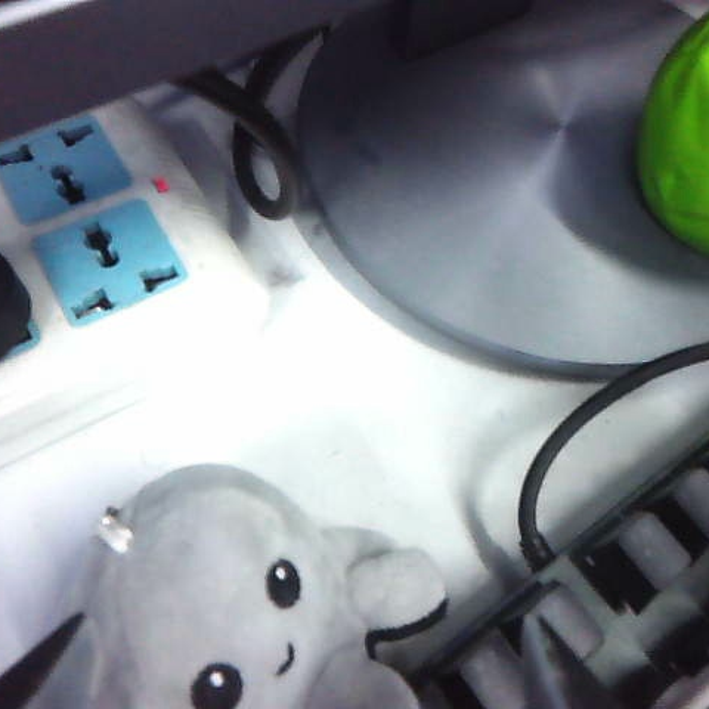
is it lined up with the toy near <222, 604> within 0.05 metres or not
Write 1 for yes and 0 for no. 1
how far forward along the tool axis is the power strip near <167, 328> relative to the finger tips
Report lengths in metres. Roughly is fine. 0.10 metres
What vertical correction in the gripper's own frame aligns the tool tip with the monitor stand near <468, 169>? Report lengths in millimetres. 21 millimetres up
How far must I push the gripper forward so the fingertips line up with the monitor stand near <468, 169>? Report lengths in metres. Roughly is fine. 0.18 metres
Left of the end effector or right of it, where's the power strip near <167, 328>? Left
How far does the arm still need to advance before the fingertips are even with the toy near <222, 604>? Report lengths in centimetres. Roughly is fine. 2 centimetres
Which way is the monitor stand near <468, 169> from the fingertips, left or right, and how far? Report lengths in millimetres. 43 millimetres to the right
